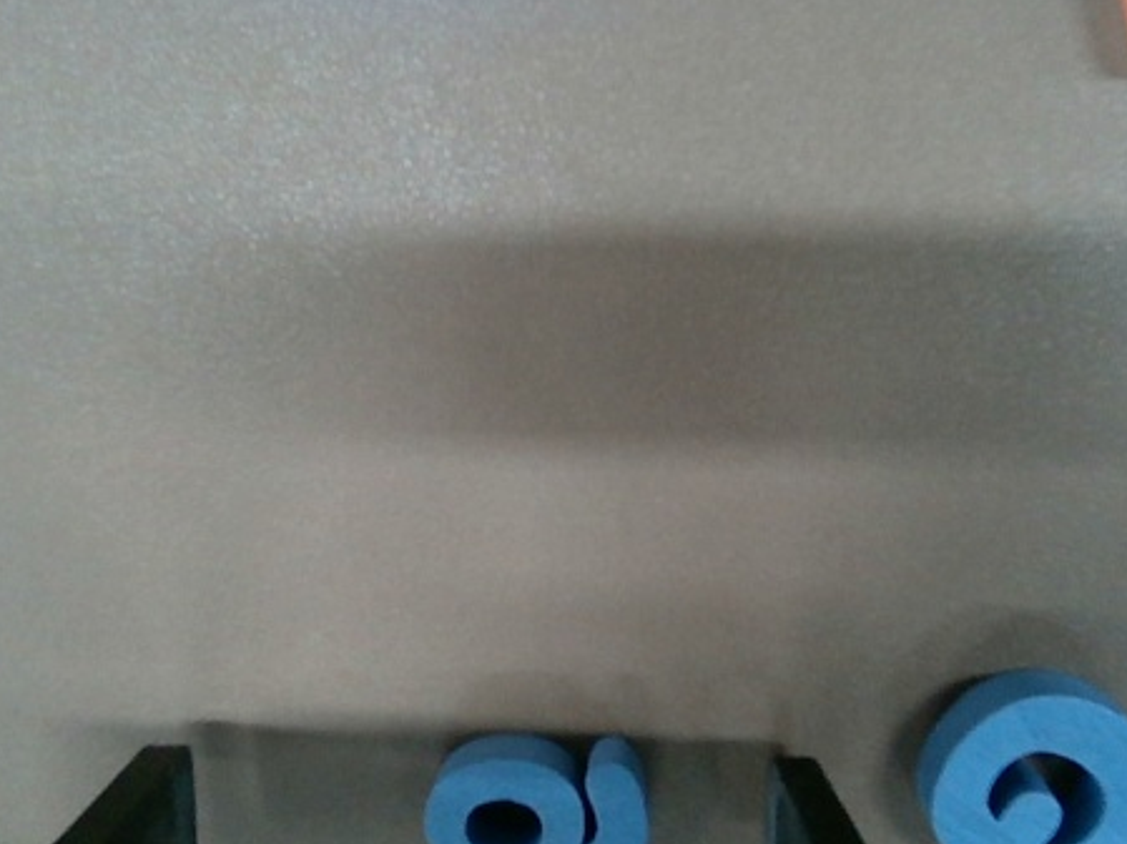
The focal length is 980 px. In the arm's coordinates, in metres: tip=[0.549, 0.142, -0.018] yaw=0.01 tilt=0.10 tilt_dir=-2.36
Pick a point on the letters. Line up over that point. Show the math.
Letters: at (538, 820)
Going straight down, the gripper lands at: (481, 801)
Gap right in the image ≈ 0.011 m
Gap up in the image ≈ 0.004 m
Image right, in the arm's axes = (cos(yaw), sin(yaw)) = (cos(0.01), sin(0.01)) = (1.000, 0.010)
Image up, in the arm's axes = (-sin(yaw), cos(yaw)) = (-0.010, 1.000)
Move = gap right × image right + gap up × image up = 0.011 × (1.000, 0.010) + 0.004 × (-0.010, 1.000) = (0.011, 0.004) m
New position = tip + move = (0.549, 0.142) + (0.011, 0.004) = (0.560, 0.146) m
Distance to move = √(0.011² + 0.004²) = 0.012 m
Lined up to begin with (within 0.02 m)? 0.012 < 0.02, so yes
